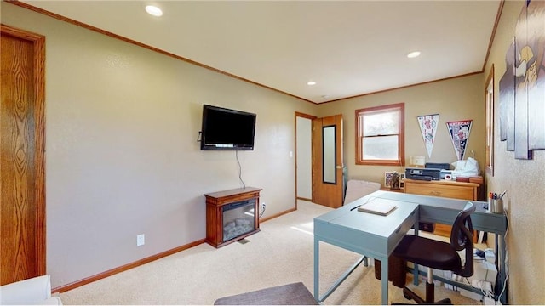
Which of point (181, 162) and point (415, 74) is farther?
point (415, 74)

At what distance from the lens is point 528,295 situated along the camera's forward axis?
1.19 metres

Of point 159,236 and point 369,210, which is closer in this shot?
point 369,210

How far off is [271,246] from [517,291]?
7.56 feet

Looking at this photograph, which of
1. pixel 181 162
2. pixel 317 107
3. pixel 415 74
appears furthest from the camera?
pixel 317 107

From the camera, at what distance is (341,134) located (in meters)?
4.79

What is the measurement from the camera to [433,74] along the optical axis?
3424 mm

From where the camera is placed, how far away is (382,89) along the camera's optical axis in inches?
166

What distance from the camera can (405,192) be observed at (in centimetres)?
361

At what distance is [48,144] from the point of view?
1.93 metres

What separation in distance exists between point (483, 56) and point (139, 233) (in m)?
4.86

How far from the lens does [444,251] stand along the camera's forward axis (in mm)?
1623

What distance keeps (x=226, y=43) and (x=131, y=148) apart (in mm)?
1622

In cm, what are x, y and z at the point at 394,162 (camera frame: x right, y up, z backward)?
(243, -19, -424)

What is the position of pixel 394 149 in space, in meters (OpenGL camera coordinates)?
(2.47, 0.08, -4.30)

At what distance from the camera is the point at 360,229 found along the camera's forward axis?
142cm

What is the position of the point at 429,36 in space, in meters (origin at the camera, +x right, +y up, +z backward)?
(1.70, 1.26, -2.31)

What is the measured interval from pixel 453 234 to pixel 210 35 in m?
2.75

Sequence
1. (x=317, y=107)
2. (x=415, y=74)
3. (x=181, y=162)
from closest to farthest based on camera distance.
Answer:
(x=181, y=162) < (x=415, y=74) < (x=317, y=107)

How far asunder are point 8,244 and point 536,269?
3.68 metres

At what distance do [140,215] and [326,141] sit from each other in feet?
13.3

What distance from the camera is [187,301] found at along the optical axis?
6.21ft

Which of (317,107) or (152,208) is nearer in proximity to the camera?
(152,208)
